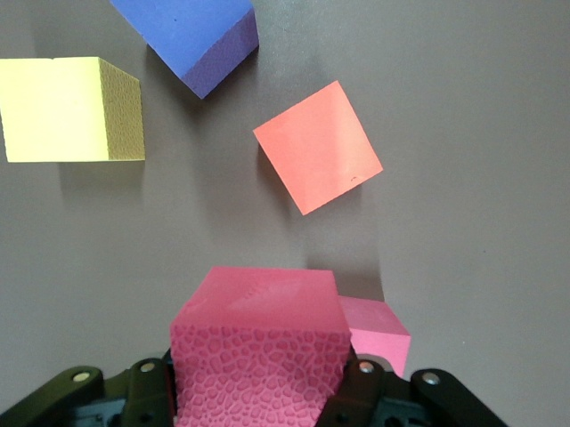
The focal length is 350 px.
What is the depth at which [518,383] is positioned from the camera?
30.7 centimetres

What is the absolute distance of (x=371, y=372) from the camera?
0.368 ft

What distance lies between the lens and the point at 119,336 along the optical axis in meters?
0.29

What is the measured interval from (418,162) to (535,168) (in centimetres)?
9.7

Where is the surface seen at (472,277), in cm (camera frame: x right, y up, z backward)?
(15.7, -5.2, -29.1)

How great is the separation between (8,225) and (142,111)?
0.470 feet

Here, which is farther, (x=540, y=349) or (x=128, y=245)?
(x=540, y=349)

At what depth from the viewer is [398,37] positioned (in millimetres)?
260

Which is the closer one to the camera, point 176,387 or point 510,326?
point 176,387

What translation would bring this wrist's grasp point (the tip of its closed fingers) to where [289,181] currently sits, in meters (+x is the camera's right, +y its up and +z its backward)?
(0.011, 0.085, -0.052)

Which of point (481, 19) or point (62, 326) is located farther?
point (62, 326)

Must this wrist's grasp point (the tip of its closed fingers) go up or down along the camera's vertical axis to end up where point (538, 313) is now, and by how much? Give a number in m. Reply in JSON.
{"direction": "down", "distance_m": 0.022}

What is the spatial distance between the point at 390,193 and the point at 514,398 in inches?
8.74

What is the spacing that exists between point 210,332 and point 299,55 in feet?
0.73

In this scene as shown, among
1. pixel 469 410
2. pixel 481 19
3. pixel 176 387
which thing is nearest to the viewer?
pixel 469 410

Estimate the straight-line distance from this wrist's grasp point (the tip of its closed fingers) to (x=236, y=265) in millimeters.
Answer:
127

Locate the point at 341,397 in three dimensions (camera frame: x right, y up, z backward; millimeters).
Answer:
(14, -48, -92)

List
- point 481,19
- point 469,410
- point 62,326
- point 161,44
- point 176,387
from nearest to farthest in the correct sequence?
point 469,410, point 176,387, point 161,44, point 481,19, point 62,326

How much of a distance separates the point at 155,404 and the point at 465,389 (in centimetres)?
8.9

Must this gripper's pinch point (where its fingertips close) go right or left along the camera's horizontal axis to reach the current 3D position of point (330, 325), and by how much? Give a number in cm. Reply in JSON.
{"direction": "right", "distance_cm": 2.5}

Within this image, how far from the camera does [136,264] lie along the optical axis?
0.28 m

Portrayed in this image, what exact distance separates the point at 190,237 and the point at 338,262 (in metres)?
0.12

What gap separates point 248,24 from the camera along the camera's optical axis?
0.706 ft

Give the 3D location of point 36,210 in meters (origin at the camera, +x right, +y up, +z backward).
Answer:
(-0.202, 0.006, -0.274)

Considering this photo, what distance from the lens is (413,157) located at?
274 mm

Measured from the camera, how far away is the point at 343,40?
26.0 centimetres

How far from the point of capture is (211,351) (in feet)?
0.37
